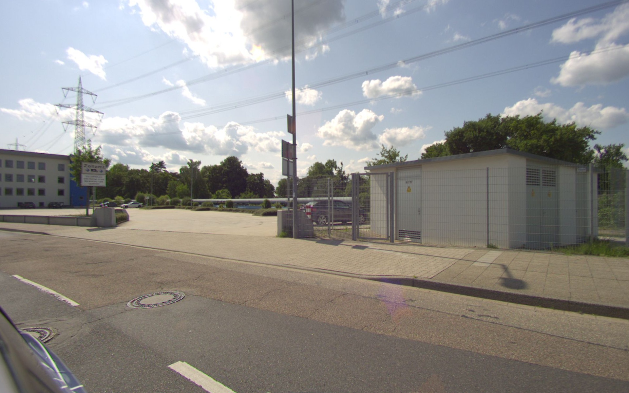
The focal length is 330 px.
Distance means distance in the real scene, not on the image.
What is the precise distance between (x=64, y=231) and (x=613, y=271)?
18.6 m

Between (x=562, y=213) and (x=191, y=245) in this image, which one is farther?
(x=562, y=213)

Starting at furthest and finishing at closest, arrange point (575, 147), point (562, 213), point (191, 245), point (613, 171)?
point (575, 147) → point (562, 213) → point (191, 245) → point (613, 171)

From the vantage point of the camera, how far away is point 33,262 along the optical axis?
24.9 feet

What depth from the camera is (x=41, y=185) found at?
256ft

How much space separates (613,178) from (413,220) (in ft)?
18.4

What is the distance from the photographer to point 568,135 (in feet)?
154

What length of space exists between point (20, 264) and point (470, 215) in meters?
11.7

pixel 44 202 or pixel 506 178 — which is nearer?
pixel 506 178

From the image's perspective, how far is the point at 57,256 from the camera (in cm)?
829

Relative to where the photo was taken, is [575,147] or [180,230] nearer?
[180,230]

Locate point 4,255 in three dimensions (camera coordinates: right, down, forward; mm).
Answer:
(-7934, 1527, 8491)

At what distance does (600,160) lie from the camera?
293 inches

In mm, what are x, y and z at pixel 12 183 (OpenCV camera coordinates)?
(-67041, -2552, 73725)

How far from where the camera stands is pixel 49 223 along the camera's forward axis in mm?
18434

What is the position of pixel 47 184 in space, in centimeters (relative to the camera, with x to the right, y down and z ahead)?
(-6340, -266, 7919)

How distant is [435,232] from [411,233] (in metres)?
1.12

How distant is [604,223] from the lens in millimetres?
7417

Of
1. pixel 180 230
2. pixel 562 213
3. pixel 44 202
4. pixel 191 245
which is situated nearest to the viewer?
pixel 191 245

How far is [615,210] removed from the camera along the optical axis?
7.40 m

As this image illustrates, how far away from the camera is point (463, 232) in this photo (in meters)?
10.2

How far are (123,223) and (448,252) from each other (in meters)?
17.9

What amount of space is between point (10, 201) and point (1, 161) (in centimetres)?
865
